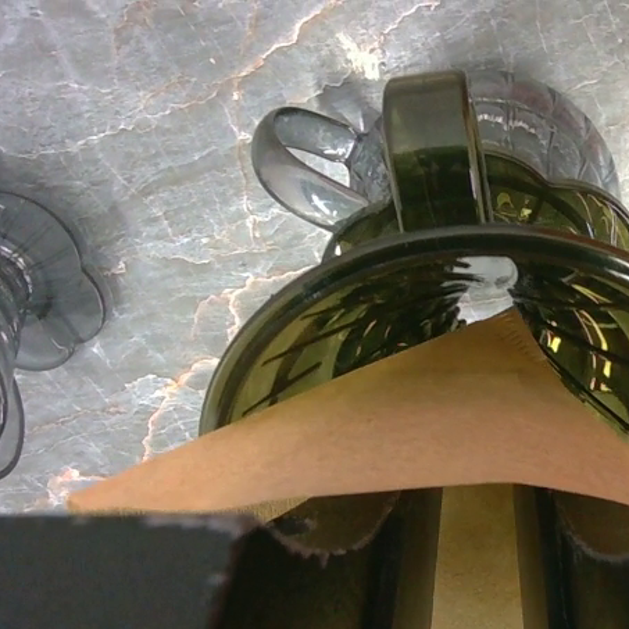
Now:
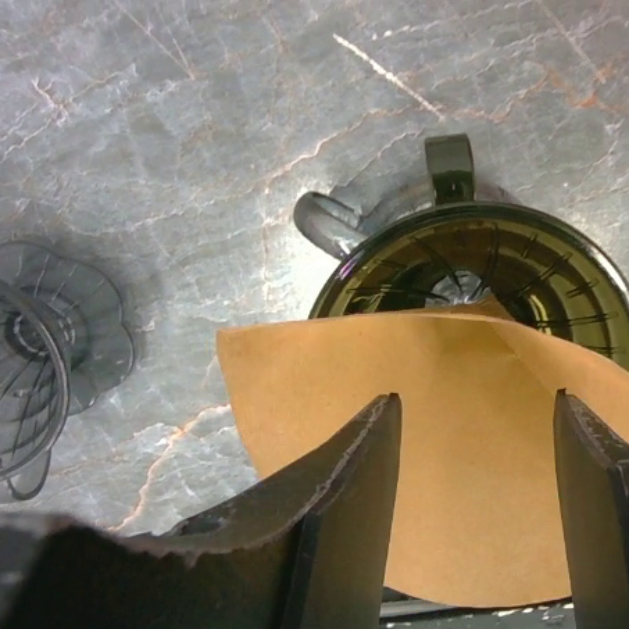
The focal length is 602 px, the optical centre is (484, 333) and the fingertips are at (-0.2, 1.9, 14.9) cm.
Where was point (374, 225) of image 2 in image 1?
[376, 147]
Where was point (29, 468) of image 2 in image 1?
out of view
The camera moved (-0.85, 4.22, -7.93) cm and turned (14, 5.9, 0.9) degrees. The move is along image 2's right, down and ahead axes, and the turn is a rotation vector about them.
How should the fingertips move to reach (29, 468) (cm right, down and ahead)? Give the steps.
In image 1: out of view, so can't triangulate
Depth by eye ≈ 28.9 cm
Right of the camera ≈ -22.1 cm
Down from the camera ≈ 6.6 cm
From the fingertips = (right, down, depth) - fingertips = (-22.1, 6.6, 28.9) - (-0.2, 1.9, 14.9) = (-21.9, 4.7, 14.0) cm
Would closing now pinch that exact spot? no
